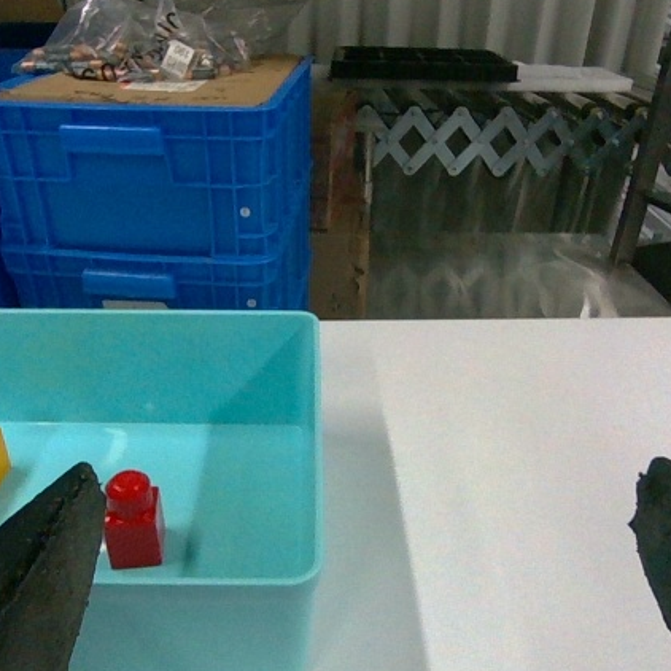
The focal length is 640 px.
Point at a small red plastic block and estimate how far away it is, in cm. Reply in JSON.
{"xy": [132, 522], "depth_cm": 36.7}
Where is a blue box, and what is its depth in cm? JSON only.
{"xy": [201, 401], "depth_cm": 49.8}
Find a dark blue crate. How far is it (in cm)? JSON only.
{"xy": [178, 180], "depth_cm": 65.2}
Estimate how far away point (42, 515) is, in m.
0.08
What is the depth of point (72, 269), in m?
0.71
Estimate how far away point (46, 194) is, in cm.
67.6
